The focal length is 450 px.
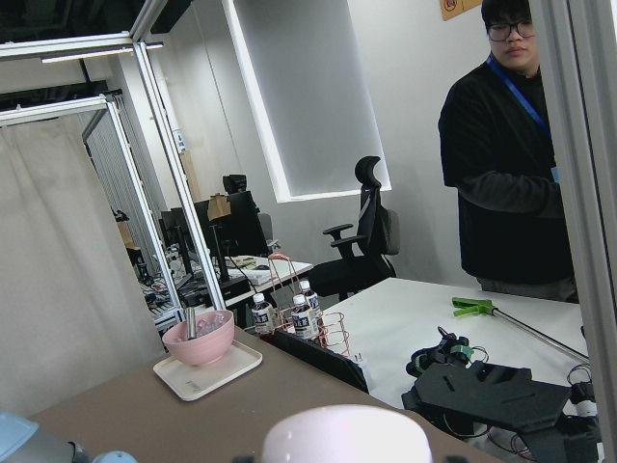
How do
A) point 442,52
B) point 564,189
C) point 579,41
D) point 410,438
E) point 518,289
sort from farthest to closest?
1. point 442,52
2. point 518,289
3. point 564,189
4. point 579,41
5. point 410,438

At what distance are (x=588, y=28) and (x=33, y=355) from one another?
75.93 inches

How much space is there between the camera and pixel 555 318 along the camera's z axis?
1.137 metres

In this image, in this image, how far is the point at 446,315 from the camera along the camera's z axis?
133.0cm

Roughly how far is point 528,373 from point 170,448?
2.210 ft

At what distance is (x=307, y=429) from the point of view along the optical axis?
12.6cm

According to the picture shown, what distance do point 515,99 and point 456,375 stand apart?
0.833m

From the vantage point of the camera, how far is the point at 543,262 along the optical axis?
4.167 ft

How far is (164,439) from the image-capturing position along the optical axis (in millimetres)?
892

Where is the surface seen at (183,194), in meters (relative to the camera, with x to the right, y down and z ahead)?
(-0.386, -0.110, 1.367)

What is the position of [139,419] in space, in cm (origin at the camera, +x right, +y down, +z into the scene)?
(-38.4, 42.6, 100.3)

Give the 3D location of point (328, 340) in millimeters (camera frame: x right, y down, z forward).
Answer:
(55, 326, 1322)

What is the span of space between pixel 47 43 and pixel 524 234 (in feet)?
4.614

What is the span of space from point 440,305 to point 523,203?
41.6 cm

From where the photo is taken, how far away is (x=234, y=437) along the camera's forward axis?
0.835 meters

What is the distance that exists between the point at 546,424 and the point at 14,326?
1.751m

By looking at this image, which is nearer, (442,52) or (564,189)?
(564,189)

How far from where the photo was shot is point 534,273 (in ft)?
4.242

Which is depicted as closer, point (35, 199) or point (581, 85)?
point (581, 85)

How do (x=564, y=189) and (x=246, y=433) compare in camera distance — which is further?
(x=246, y=433)

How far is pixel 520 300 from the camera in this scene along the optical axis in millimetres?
1296

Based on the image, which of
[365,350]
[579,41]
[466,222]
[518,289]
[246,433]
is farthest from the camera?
[466,222]

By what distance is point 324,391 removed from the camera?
2.982 ft
